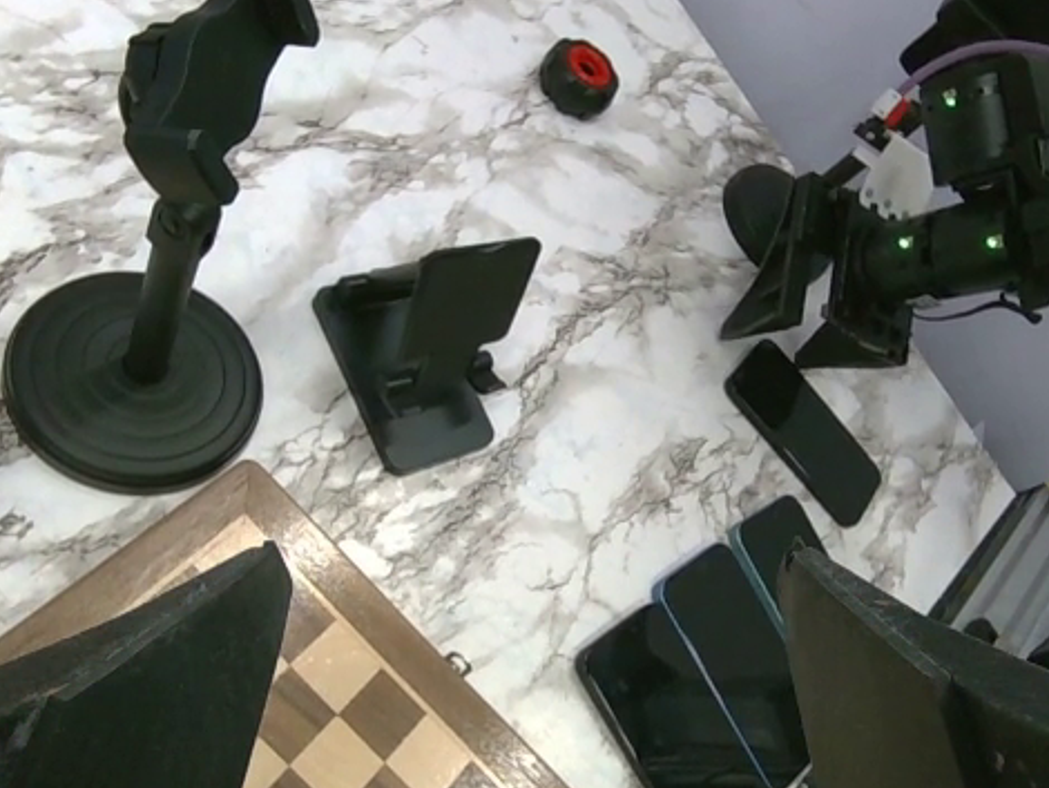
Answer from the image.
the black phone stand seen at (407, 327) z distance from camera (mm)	415
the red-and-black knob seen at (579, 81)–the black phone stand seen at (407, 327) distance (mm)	316
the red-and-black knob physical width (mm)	56
